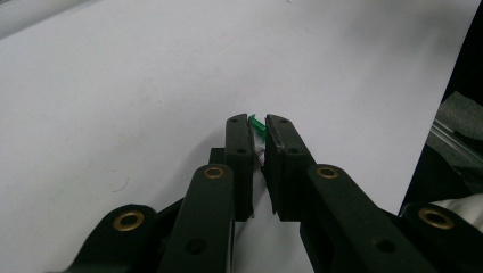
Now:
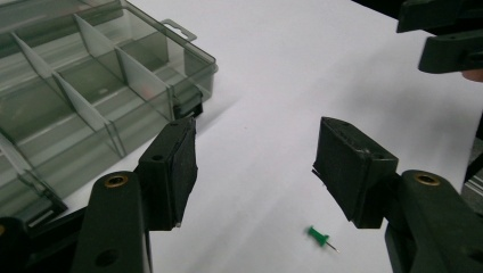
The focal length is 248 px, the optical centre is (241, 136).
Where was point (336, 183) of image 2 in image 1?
on the gripper
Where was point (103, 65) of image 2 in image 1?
out of view
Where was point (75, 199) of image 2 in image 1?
out of view
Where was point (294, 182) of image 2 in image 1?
[236, 66]
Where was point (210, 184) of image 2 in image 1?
[109, 62]
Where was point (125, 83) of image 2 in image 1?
out of view
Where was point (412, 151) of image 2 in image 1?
[395, 44]
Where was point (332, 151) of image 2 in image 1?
on the gripper
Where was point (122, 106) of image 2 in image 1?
out of view
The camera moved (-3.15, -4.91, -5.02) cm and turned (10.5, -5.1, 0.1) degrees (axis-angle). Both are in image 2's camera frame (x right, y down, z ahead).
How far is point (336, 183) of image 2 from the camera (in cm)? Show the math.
In image 1: it moves with the camera, so can't triangulate
Depth by eye: about 9.2 cm
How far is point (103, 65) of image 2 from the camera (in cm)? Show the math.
In image 1: out of view, so can't triangulate
Depth by eye: about 19.6 cm
